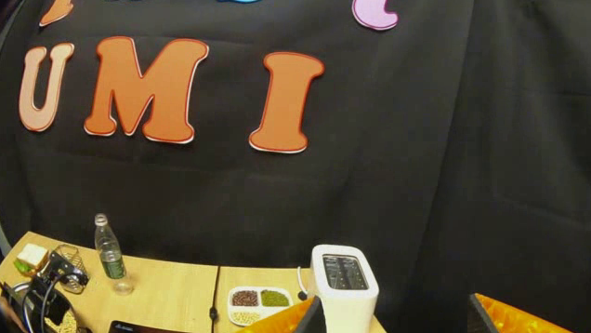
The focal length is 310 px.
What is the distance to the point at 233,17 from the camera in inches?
23.76

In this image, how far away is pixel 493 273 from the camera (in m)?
0.597

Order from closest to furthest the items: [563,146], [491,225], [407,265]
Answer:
[563,146]
[491,225]
[407,265]

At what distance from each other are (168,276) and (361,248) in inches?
22.60

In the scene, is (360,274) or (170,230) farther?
(170,230)

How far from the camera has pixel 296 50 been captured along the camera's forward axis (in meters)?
0.652

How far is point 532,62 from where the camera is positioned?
20.62 inches

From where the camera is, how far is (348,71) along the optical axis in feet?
2.250

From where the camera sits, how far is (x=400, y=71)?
2.319 feet

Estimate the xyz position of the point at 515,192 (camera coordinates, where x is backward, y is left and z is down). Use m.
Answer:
(-0.572, -0.526, 0.073)

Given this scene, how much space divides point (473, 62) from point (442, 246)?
2.154 feet

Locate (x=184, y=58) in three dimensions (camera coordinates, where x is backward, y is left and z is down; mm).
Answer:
(-617, 279, -273)

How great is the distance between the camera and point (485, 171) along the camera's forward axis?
2.205 feet

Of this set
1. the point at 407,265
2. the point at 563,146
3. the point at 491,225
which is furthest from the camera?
the point at 407,265

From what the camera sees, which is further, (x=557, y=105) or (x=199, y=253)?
(x=199, y=253)

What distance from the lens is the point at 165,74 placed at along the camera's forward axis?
62.6cm

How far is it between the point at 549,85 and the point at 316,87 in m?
0.574

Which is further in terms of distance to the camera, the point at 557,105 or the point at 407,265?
the point at 407,265

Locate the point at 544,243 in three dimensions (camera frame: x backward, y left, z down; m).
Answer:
(-0.469, -0.540, 0.205)

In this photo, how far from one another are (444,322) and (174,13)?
1.237 metres

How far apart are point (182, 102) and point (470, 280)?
0.921 m

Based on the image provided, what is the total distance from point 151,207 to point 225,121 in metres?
0.354

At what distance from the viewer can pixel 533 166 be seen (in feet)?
1.723
